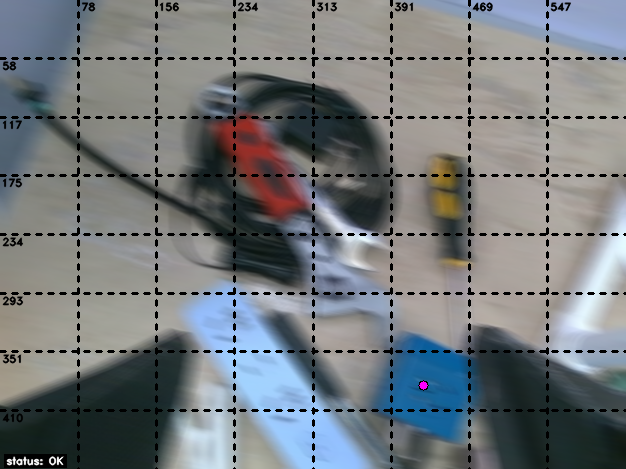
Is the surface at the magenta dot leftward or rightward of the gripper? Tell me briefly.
Right, no doubt.
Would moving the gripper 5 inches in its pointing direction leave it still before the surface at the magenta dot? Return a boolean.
false
